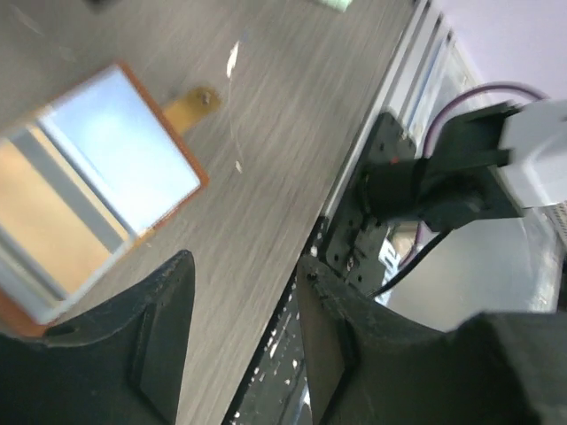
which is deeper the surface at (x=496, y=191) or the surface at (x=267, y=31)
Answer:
surface at (x=267, y=31)
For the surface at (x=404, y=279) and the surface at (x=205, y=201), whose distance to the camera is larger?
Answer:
surface at (x=404, y=279)
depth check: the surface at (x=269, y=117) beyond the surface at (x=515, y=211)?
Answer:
Yes.
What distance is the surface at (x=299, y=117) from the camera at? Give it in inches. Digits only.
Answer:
14.4
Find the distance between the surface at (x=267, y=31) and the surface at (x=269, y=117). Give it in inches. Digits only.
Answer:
3.2
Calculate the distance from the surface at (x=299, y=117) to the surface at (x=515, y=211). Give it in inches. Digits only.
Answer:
7.6
